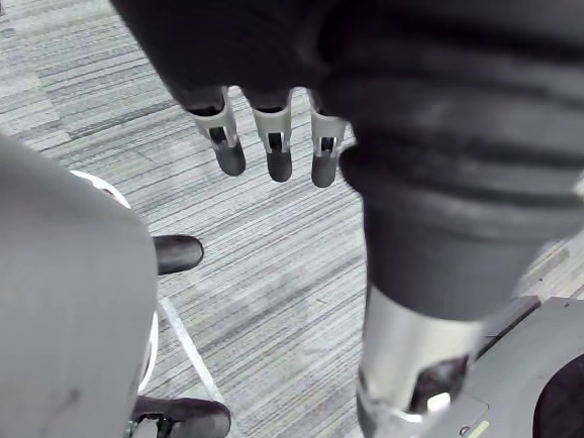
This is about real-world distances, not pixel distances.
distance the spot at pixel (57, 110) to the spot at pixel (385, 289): 0.66m
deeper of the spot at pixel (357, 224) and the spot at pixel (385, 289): The spot at pixel (357, 224)
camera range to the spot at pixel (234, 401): 0.56m
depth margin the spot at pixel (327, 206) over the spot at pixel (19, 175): 0.58m
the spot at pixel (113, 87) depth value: 0.56m
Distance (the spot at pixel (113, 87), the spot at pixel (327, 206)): 0.45m
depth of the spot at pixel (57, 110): 0.54m
